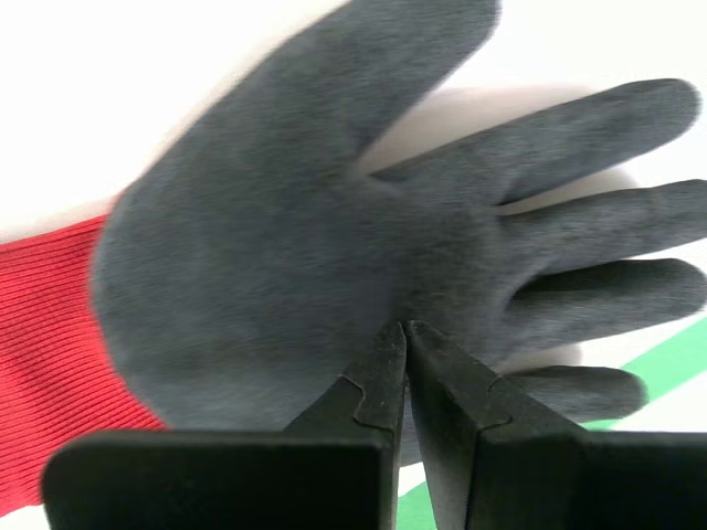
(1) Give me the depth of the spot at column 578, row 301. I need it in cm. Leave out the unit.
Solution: 13.0
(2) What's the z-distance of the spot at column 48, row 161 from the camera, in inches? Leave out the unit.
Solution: 4.6
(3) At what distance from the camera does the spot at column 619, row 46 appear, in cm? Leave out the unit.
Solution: 12.6
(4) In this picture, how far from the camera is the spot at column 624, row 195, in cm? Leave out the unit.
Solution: 12.5
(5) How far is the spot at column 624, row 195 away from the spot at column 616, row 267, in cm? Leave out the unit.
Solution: 2.3
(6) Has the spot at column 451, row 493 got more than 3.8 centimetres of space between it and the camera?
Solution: Yes.
